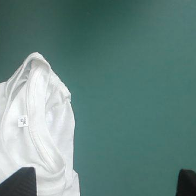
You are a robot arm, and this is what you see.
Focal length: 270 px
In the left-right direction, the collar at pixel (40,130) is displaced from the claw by 9 centimeters left.
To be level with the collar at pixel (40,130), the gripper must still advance 24 centimeters.
